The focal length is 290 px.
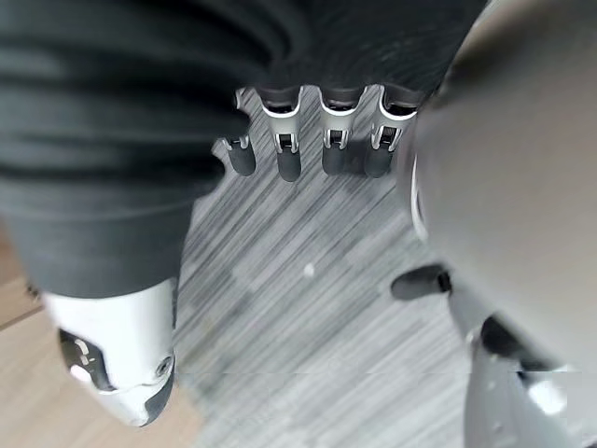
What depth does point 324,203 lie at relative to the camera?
585mm

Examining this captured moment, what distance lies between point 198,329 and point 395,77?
27.96 inches

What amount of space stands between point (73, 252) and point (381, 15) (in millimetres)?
81

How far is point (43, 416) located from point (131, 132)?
0.662 m

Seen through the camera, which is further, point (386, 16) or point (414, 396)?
point (414, 396)

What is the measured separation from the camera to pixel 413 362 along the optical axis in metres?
0.668

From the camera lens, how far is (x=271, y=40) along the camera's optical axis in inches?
2.43

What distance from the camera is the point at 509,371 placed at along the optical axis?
176 mm

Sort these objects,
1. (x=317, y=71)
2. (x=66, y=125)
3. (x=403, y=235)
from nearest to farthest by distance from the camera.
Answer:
1. (x=66, y=125)
2. (x=317, y=71)
3. (x=403, y=235)

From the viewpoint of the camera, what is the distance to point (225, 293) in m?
0.666

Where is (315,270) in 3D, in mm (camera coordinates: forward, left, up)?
(628, -68, -70)

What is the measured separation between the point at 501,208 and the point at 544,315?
0.037 metres

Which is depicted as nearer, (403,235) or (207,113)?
(207,113)

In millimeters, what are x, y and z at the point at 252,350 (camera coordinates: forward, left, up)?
(702, 76, -270)

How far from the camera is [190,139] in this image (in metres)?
0.061

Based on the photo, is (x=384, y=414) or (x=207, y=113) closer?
(x=207, y=113)

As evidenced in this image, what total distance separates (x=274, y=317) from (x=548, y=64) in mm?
639

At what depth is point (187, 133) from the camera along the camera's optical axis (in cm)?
5.8

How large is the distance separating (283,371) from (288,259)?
0.291m

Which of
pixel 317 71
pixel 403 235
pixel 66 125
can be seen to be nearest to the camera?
pixel 66 125

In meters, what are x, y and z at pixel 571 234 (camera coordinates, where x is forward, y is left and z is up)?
(0.081, -0.080, 0.001)

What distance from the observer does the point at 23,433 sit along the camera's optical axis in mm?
462

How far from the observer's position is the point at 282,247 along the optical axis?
621 millimetres
